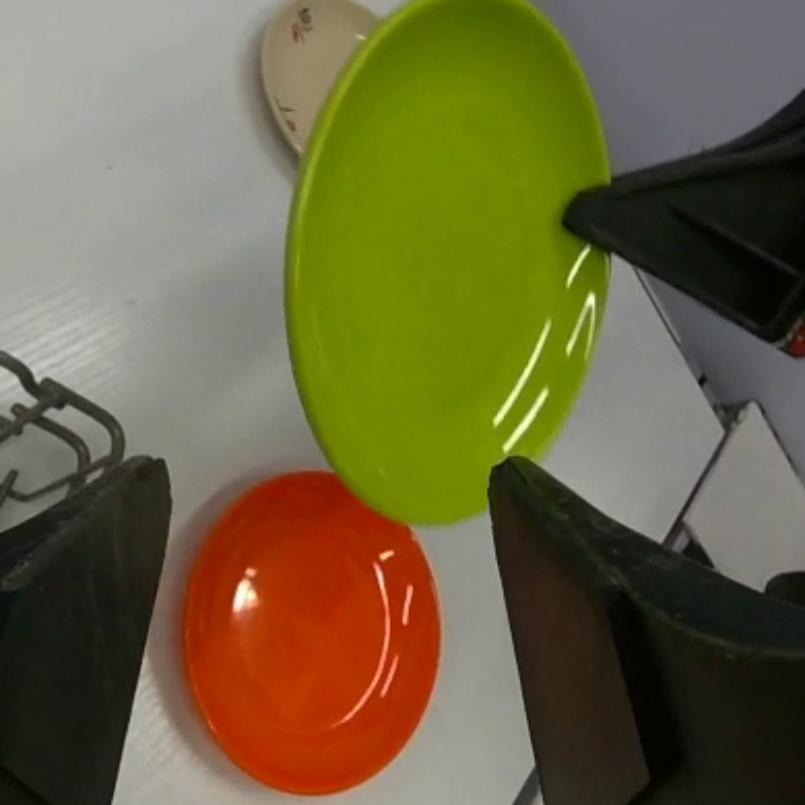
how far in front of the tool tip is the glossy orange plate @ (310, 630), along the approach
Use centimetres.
7.3 centimetres.

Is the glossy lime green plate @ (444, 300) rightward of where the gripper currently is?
Yes.

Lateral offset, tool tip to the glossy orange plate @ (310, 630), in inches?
Left: 0.7 inches.

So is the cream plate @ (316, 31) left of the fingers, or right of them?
Left.

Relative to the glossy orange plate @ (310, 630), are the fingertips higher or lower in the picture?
Higher.

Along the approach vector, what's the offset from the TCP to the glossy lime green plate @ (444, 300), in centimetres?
9.0 centimetres.

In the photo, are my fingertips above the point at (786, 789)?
Yes.

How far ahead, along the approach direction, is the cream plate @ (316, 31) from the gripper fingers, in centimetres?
41.4 centimetres.

